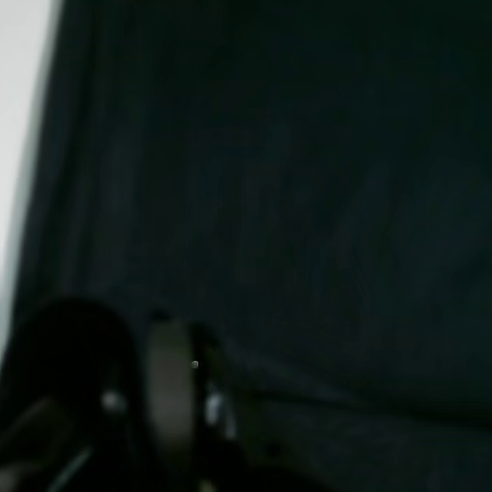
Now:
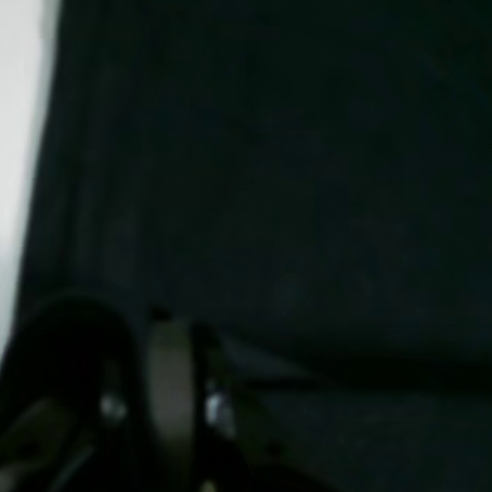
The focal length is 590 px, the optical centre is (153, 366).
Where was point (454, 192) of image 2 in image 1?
[403, 52]
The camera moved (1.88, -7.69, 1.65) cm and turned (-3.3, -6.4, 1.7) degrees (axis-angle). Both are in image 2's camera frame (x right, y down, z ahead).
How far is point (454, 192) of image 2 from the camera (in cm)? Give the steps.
Match in image 1: (403, 52)
Lens distortion: small
Corrected for the turn = (403, 52) rotated by (3.3, 6.4, -1.7) degrees = (484, -22)
Disparity in y = -22 - 192 = -214 px
Pixels from centre = -22 - 366 = -388 px
Depth = (focal length * move down - pixels from centre * move ahead) / disparity = (590 * (-7.69) - (-388) * 1.65) / (-214) = (-4537.1 - (-640.2)) / (-214) = -3896.9 / (-214) = 18.2 cm
